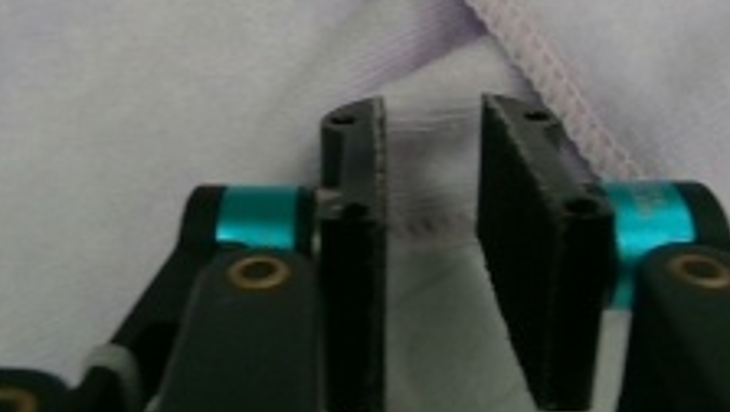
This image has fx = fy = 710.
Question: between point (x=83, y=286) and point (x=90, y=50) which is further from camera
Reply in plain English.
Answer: Point (x=90, y=50) is more distant.

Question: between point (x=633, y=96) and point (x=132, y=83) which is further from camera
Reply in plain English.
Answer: Point (x=132, y=83) is more distant.

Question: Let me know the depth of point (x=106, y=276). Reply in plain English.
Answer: Around 11.2 centimetres.

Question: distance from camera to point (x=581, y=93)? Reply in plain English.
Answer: 10.9 centimetres.

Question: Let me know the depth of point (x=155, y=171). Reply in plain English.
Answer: I'd say 12.7 centimetres.

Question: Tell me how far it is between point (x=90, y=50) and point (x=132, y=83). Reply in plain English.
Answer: approx 1.1 centimetres

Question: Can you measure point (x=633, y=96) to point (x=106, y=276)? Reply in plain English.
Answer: approx 8.6 centimetres

